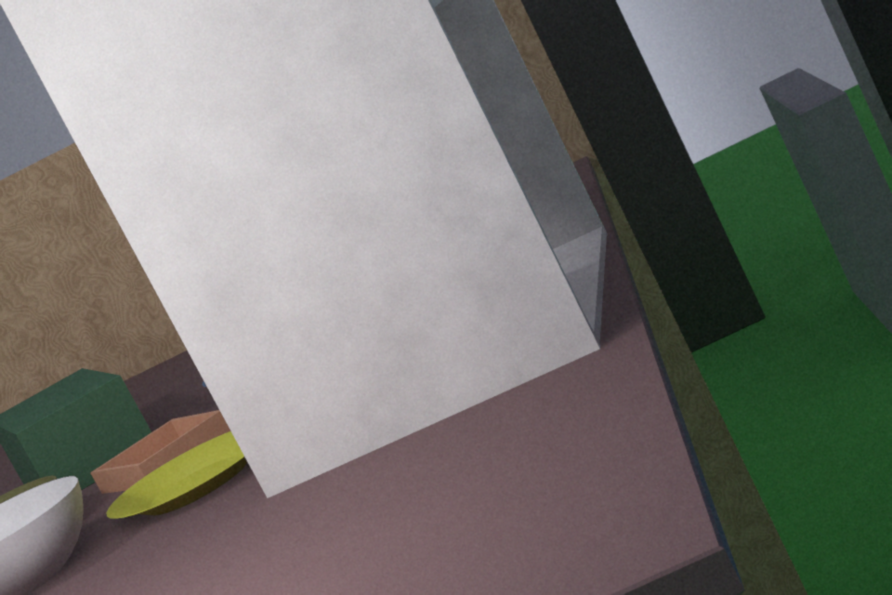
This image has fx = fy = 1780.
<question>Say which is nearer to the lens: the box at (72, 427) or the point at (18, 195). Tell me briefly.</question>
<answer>the box at (72, 427)</answer>
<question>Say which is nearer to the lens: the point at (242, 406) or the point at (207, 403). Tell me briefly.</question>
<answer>the point at (242, 406)</answer>
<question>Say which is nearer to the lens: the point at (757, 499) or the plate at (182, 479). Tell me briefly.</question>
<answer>the plate at (182, 479)</answer>
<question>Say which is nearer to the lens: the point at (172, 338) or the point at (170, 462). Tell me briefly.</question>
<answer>the point at (170, 462)</answer>
